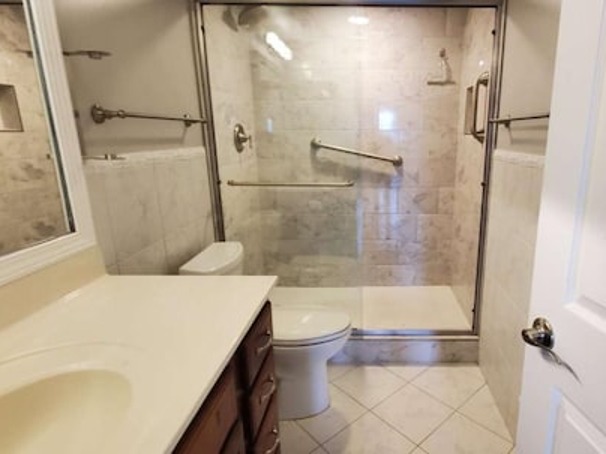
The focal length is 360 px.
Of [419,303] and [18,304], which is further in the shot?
[419,303]

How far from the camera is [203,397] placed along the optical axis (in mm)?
675

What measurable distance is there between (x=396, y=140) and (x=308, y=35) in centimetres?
92

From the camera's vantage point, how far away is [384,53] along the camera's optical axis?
8.17 ft

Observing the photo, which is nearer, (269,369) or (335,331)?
(269,369)

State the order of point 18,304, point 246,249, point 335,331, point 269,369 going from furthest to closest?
1. point 246,249
2. point 335,331
3. point 269,369
4. point 18,304

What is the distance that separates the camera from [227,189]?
7.35 ft

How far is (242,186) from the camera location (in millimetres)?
2360

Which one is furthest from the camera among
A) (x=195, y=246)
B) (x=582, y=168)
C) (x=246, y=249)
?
(x=246, y=249)

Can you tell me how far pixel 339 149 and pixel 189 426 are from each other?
205cm

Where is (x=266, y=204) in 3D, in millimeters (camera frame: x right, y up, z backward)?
(-213, 149, -2466)

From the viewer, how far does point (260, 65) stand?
241cm

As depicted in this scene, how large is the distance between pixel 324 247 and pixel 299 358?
0.97 meters

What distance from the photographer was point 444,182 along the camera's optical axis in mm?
2624

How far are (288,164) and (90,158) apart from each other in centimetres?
134

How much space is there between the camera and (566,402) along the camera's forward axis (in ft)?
2.03

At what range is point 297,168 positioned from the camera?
8.05 ft

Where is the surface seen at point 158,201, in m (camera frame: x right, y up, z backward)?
(-0.56, 0.10, -1.61)

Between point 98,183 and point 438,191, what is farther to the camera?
point 438,191

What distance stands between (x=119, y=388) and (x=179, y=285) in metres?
0.43

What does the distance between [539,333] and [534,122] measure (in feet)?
2.92

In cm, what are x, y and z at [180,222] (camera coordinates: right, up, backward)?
(-53, 2, -179)

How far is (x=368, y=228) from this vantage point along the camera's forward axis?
112 inches
